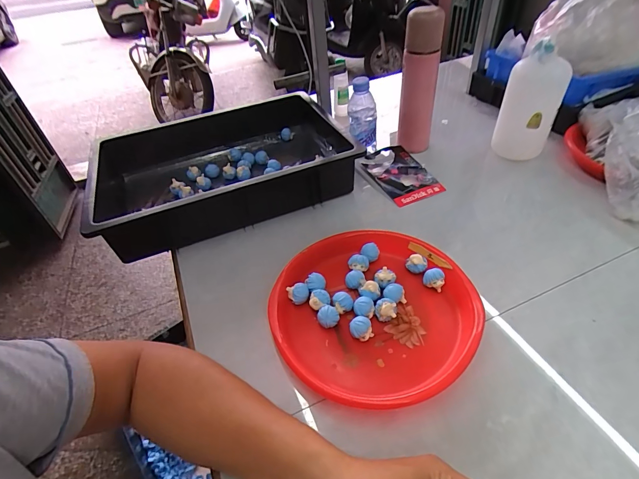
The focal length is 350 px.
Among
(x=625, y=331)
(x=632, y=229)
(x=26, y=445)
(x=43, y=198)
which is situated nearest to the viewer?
(x=26, y=445)

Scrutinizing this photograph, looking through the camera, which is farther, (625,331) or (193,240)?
(193,240)

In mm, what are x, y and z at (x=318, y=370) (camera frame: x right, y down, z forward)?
(-1, 156, 417)

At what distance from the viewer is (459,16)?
7.112ft

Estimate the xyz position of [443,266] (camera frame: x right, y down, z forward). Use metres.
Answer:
(0.170, 0.037, 0.480)

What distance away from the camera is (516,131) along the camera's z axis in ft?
2.099

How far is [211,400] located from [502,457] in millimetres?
281

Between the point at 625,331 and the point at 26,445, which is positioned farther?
the point at 625,331

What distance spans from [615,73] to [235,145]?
0.800 meters

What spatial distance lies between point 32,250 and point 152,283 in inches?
25.86

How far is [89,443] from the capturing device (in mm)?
1041

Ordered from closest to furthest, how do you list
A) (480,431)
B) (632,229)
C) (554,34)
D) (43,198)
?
(480,431) < (632,229) < (554,34) < (43,198)

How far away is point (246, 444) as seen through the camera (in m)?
0.306

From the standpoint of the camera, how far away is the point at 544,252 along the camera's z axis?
514 mm

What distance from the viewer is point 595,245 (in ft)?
1.684

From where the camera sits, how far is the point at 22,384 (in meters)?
0.269

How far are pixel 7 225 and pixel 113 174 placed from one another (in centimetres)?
126.7

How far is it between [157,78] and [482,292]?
2371 millimetres

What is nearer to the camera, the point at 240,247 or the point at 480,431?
the point at 480,431

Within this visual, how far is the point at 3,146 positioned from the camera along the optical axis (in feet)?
4.646

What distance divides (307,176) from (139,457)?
95.8cm

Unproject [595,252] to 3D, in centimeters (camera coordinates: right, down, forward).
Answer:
(39.6, 1.8, 50.4)

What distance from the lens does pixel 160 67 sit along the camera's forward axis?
2115mm
